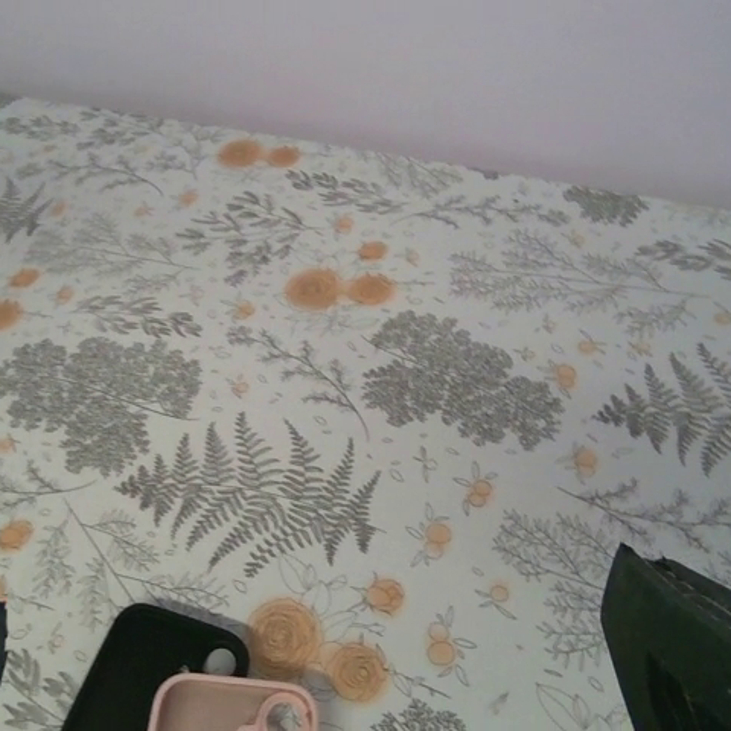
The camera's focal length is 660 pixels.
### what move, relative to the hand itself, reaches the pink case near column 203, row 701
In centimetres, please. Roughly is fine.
left 5cm, down 21cm, forward 14cm

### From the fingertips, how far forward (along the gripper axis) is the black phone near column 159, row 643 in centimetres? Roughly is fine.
~17cm

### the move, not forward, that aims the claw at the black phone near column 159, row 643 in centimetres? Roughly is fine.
left 8cm, down 20cm

